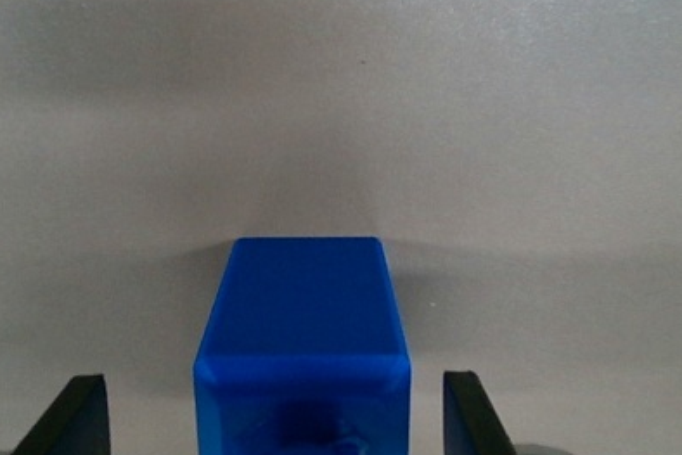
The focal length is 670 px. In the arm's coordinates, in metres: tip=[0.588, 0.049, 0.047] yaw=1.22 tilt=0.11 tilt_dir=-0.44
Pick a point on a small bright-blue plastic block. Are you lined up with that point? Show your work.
Small bright-blue plastic block: at (302, 416)
Where the gripper would land: (280, 377)
Offset right in the picture ≈ 0.005 m
Offset up in the picture ≈ 0.000 m
Picture right, in the arm's axes = (cos(yaw), sin(yaw)) = (cos(1.22), sin(1.22)) = (0.344, 0.939)
Picture up, in the arm's axes = (-sin(yaw), cos(yaw)) = (-0.939, 0.344)
Move = offset right × picture right + offset up × picture up = 0.005 × (0.344, 0.939) + 0.000 × (-0.939, 0.344) = (0.002, 0.005) m
New position = tip + move = (0.588, 0.049) + (0.002, 0.005) = (0.590, 0.054) m
Distance to move = √(0.002² + 0.005²) = 0.005 m
Lined up (within 0.02 m)? 0.005 < 0.02, so yes
